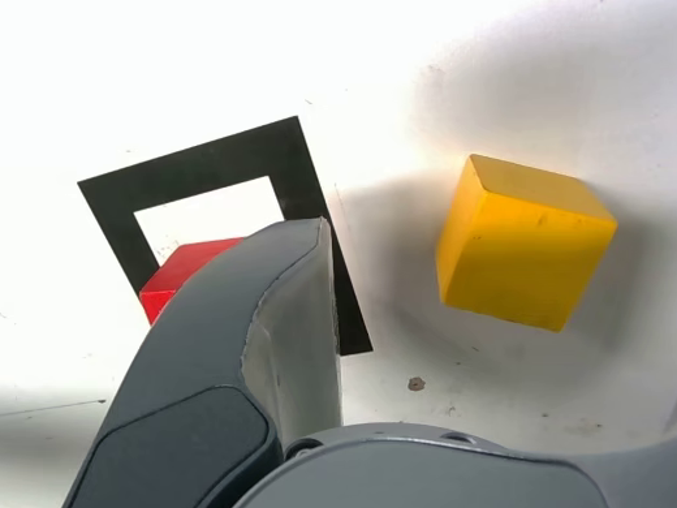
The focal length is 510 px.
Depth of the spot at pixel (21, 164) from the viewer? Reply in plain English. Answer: The distance between the lens and the spot at pixel (21, 164) is 8.1 in.
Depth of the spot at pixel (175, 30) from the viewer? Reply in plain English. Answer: The distance between the lens and the spot at pixel (175, 30) is 6.9 in.
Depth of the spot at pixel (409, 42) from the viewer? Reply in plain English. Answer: The distance between the lens and the spot at pixel (409, 42) is 6.7 in.
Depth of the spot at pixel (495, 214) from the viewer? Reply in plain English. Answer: The distance between the lens and the spot at pixel (495, 214) is 5.9 in.
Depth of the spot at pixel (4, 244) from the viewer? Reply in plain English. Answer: The distance between the lens and the spot at pixel (4, 244) is 8.8 in.
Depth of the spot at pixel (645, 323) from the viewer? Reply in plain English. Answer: The distance between the lens and the spot at pixel (645, 323) is 8.1 in.
